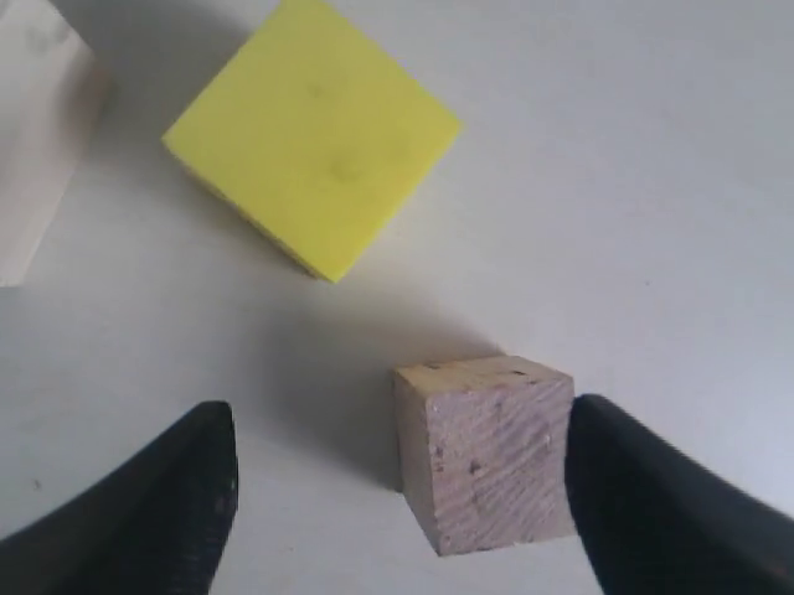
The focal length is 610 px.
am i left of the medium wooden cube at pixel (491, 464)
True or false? true
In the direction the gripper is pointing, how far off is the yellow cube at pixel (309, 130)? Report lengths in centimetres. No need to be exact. about 7 cm
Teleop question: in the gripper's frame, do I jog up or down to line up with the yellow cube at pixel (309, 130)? up
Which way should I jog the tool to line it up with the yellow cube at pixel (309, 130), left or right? left
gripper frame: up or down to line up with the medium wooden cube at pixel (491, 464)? down
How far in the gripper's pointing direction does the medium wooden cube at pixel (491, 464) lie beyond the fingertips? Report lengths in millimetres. about 54 mm
